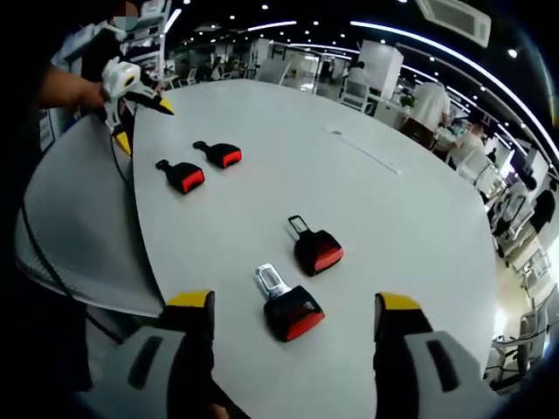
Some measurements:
Please give distance of the surface at (318, 71) from the surface at (209, 244). [metres] -> approximately 6.229 meters
What depth would a depth sensor at the camera report for the surface at (424, 303) in metres? -> approximately 0.195 meters
Tell me the distance from the camera to the surface at (318, 71). [metres] -> approximately 4.419 meters
